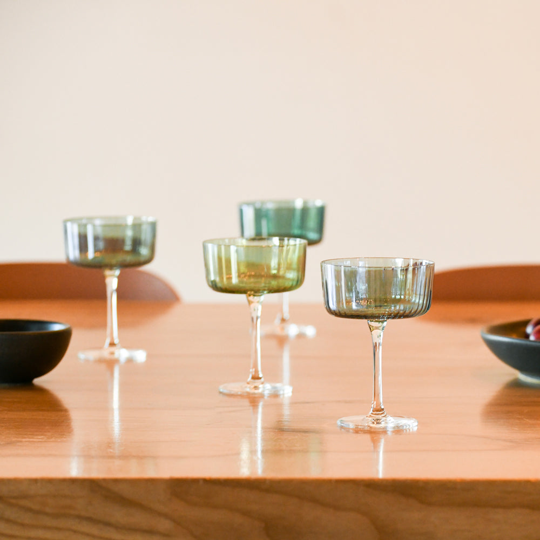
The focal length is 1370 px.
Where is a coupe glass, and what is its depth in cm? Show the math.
Position in the image: (377, 306)
Edges: (377, 260), (377, 428)
Apparent span = 428 - 260 = 168 px
True span: about 14.2 cm
Depth = focal length * true span / apparent span = 1370 * 14.2 / 168 = 115.8 cm
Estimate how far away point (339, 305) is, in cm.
116.2
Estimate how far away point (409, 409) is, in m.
1.25
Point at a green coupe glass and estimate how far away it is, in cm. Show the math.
Position in the image: (255, 282)
Edges: (254, 238), (256, 393)
Apparent span = sqrt((256 - 254)^2 + (393 - 238)^2) = 155 px
True span: about 14.7 cm
Depth = focal length * true span / apparent span = 1370 * 14.7 / 155 = 129.9 cm
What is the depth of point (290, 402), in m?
1.28
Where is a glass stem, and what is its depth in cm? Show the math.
Position in the image: (377, 369)
Edges: (376, 321), (377, 418)
Apparent span = sqrt((377 - 376)^2 + (418 - 321)^2) = 97 px
True span: about 8.4 cm
Depth = focal length * true span / apparent span = 1370 * 8.4 / 97 = 118.6 cm
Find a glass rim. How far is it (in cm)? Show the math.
Position in the image: (378, 265)
Edges: (321, 262), (434, 262)
Apparent span = 434 - 321 = 113 px
True span: about 9.8 cm
Depth = focal length * true span / apparent span = 1370 * 9.8 / 113 = 118.8 cm
